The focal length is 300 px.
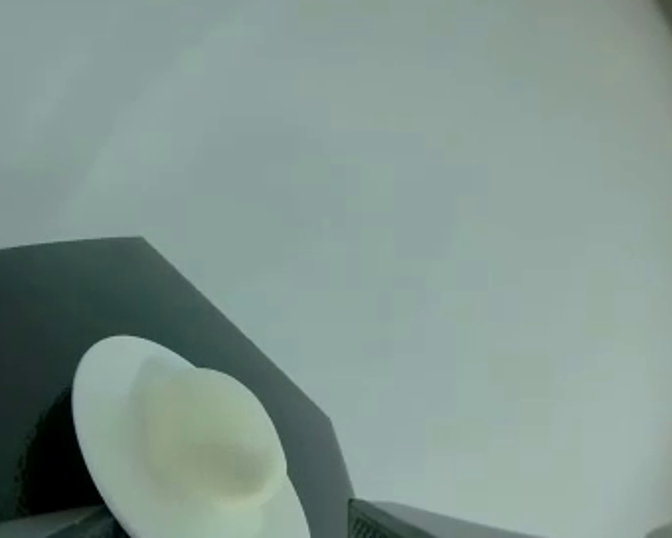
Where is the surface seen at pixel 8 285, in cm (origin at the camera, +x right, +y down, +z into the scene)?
(-15.3, -0.4, 9.0)

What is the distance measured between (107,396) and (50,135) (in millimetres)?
530

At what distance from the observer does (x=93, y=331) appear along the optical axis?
125 millimetres

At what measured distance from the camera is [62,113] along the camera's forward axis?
0.36m

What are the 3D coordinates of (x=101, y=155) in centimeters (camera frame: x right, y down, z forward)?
(-35.0, -20.9, 38.9)

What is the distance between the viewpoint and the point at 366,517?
66 mm

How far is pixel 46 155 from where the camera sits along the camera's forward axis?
35.3 cm

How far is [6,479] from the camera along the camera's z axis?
0.122 ft

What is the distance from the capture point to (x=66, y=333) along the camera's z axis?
106mm

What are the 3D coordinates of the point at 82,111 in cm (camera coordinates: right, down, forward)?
(-38.2, -29.5, 37.5)

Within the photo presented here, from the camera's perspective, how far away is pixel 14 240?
1.106 feet

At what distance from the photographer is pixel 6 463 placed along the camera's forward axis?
4.1 cm

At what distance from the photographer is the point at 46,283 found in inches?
4.58
